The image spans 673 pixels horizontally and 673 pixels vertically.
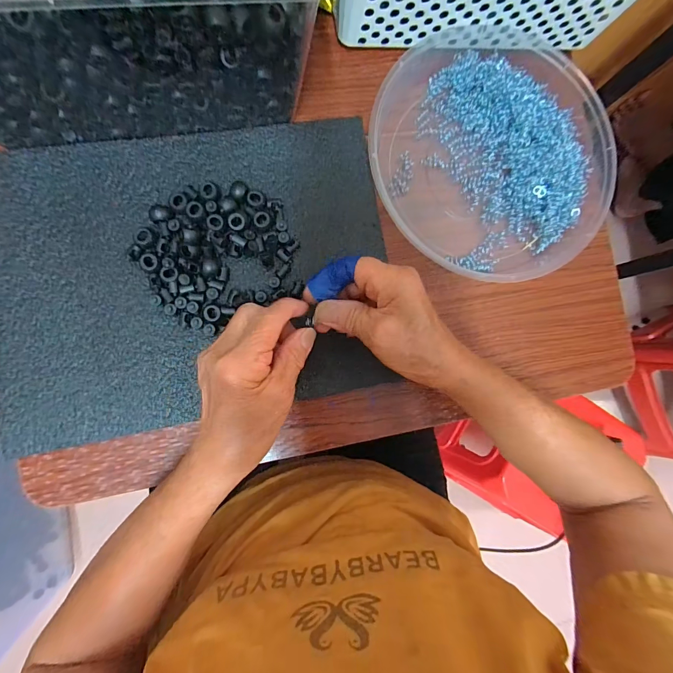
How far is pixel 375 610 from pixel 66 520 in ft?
2.794

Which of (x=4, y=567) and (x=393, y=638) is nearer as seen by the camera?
(x=393, y=638)

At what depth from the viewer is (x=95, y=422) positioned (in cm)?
28.1

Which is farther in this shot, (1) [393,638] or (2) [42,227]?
(2) [42,227]

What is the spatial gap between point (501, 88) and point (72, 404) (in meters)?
0.475

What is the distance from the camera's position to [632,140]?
89.3 cm

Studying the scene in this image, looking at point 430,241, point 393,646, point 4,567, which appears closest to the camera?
point 393,646

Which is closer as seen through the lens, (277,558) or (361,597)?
(361,597)

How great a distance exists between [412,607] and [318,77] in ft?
1.461

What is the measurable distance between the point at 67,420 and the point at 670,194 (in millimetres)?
1232

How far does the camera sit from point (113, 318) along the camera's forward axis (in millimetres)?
288

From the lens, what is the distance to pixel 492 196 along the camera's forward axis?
0.339 m

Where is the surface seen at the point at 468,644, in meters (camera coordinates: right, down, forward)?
(0.076, 0.177, 0.199)

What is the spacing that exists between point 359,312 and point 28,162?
1.003 feet

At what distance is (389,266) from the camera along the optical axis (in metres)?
0.232

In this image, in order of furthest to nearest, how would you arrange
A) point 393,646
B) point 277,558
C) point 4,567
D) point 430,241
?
point 4,567 → point 430,241 → point 277,558 → point 393,646

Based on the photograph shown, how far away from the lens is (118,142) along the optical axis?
297mm

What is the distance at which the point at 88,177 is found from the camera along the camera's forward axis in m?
0.293

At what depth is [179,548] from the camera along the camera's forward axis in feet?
0.795

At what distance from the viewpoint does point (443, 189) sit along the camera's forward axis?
13.40 inches

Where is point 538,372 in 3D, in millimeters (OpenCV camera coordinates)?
(207, 37, 353)

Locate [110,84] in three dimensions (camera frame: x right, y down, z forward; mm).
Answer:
(-158, -176, 240)

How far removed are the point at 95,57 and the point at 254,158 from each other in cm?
12.3
